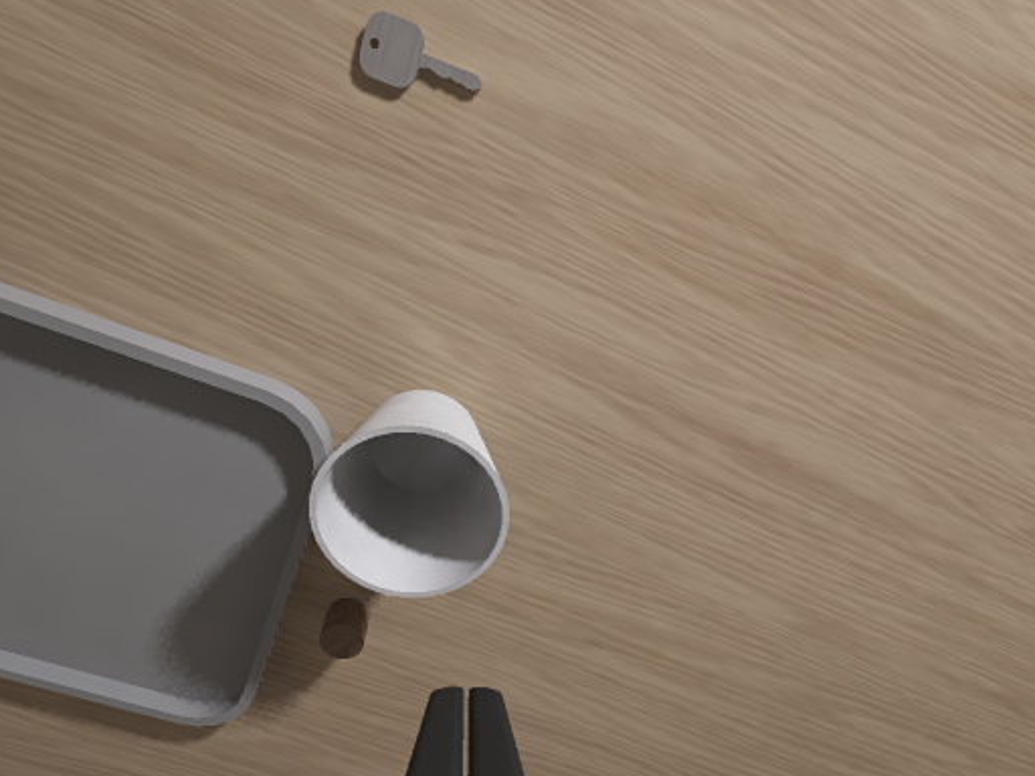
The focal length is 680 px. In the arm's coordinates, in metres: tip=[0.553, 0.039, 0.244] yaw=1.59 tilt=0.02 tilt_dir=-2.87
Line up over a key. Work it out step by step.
Key: at (403, 53)
Going straight down, the gripper lands at: (473, 367)
Offset right in the image ≈ -0.032 m
Offset up in the image ≈ 0.138 m
Image right, in the arm's axes = (cos(yaw), sin(yaw)) = (cos(1.59), sin(1.59)) = (-0.019, 1.000)
Image up, in the arm's axes = (-sin(yaw), cos(yaw)) = (-1.000, -0.019)
Move = offset right × image right + offset up × image up = -0.032 × (-0.019, 1.000) + 0.138 × (-1.000, -0.019) = (-0.137, -0.035) m
Target = tip + move = (0.553, 0.039) + (-0.137, -0.035) = (0.416, 0.004) m
Distance to move = √((-0.137)² + (-0.035)²) = 0.141 m
Already lined up (within 0.02 m)? 0.141 ≥ 0.02, so no
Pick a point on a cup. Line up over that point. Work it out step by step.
Cup: at (411, 500)
Going straight down, the gripper lands at: (473, 367)
Offset right in the image ≈ -0.032 m
Offset up in the image ≈ -0.072 m
Image right, in the arm's axes = (cos(yaw), sin(yaw)) = (cos(1.59), sin(1.59)) = (-0.019, 1.000)
Image up, in the arm's axes = (-sin(yaw), cos(yaw)) = (-1.000, -0.019)
Move = offset right × image right + offset up × image up = -0.032 × (-0.019, 1.000) + (-0.072) × (-1.000, -0.019) = (0.073, -0.031) m
Target = tip + move = (0.553, 0.039) + (0.073, -0.031) = (0.626, 0.008) m
Distance to move = √(0.073² + (-0.031)²) = 0.079 m
Already lined up (within 0.02 m)? 0.079 ≥ 0.02, so no
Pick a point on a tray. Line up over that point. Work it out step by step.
Tray: at (63, 494)
Going straight down, the gripper lands at: (473, 367)
Offset right in the image ≈ -0.225 m
Offset up in the image ≈ -0.078 m
Image right, in the arm's axes = (cos(yaw), sin(yaw)) = (cos(1.59), sin(1.59)) = (-0.019, 1.000)
Image up, in the arm's axes = (-sin(yaw), cos(yaw)) = (-1.000, -0.019)
Move = offset right × image right + offset up × image up = -0.225 × (-0.019, 1.000) + (-0.078) × (-1.000, -0.019) = (0.082, -0.224) m
Target = tip + move = (0.553, 0.039) + (0.082, -0.224) = (0.635, -0.185) m
Distance to move = √(0.082² + (-0.224)²) = 0.239 m
Already lined up (within 0.02 m)? 0.239 ≥ 0.02, so no
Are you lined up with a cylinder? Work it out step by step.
Cylinder: at (344, 629)
Going straight down, the gripper lands at: (473, 367)
Offset right in the image ≈ -0.071 m
Offset up in the image ≈ -0.152 m
Image right, in the arm's axes = (cos(yaw), sin(yaw)) = (cos(1.59), sin(1.59)) = (-0.019, 1.000)
Image up, in the arm's axes = (-sin(yaw), cos(yaw)) = (-1.000, -0.019)
Move = offset right × image right + offset up × image up = -0.071 × (-0.019, 1.000) + (-0.152) × (-1.000, -0.019) = (0.153, -0.068) m
Target = tip + move = (0.553, 0.039) + (0.153, -0.068) = (0.706, -0.029) m
Distance to move = √(0.153² + (-0.068)²) = 0.167 m
Lined up (within 0.02 m)? 0.167 ≥ 0.02, so no
